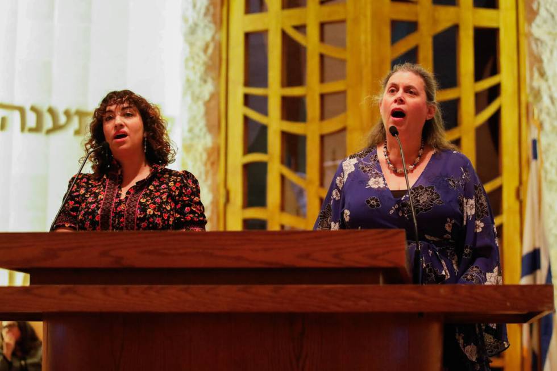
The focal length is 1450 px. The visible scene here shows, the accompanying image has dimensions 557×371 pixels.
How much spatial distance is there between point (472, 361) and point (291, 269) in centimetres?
121

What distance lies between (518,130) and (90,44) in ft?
8.49

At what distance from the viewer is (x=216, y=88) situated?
8122mm

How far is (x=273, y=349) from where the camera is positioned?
2926mm

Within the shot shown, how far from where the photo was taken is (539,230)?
23.8 ft

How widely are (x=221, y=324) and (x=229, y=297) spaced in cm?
14

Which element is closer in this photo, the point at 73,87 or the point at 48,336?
the point at 48,336

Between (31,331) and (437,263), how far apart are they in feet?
13.0

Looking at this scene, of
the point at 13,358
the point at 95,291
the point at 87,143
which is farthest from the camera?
the point at 13,358

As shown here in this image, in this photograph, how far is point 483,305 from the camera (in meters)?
2.86

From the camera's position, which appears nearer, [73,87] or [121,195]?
[121,195]

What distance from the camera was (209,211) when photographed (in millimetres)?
7965

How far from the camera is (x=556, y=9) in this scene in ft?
25.0

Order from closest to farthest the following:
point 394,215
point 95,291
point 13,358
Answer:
point 95,291, point 394,215, point 13,358

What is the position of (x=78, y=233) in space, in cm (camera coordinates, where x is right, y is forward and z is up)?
(-42, 304, -10)

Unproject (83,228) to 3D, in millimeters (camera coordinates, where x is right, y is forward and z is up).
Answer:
(-678, 5035, -149)

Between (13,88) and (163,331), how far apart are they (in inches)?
223

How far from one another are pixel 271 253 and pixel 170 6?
5.65 metres

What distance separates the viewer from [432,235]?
4.45 meters

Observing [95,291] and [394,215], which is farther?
[394,215]

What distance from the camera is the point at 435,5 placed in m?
7.88

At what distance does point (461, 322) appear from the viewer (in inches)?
147

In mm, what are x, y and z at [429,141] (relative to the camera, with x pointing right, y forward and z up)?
(515, 4910, 149)
